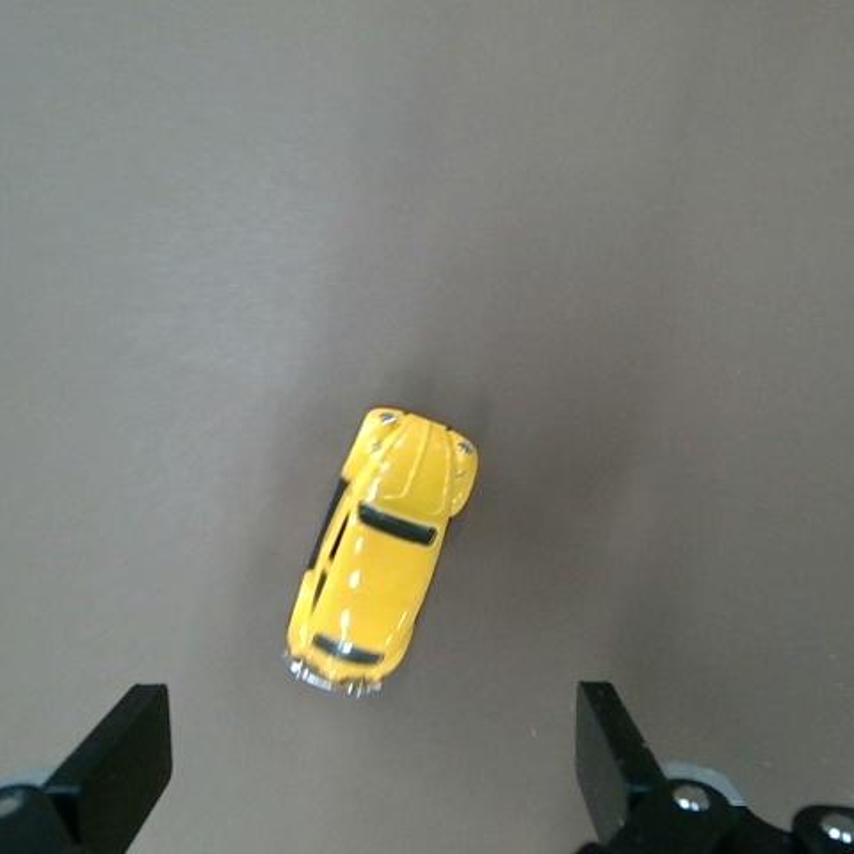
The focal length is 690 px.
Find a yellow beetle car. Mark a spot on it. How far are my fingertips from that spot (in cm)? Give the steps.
Where the fingertips would meet: pixel (374, 695), depth ≈ 16.4 cm
Yellow beetle car: pixel (406, 481), depth ≈ 24.6 cm
Forward = object depth - fingertip depth = 24.6 - 16.4 = 8.2 cm
Right of the fingertips ≈ 0.6 cm
Down from the fingertips ≈ -4.6 cm
Total distance = sqrt(forward^2 + right^2 + down^2) = sqrt(8.2^2 + 0.6^2 + (-4.6)^2) = 9.4 cm
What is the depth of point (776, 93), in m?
0.272
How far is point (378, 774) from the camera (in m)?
0.283
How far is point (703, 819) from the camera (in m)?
0.098
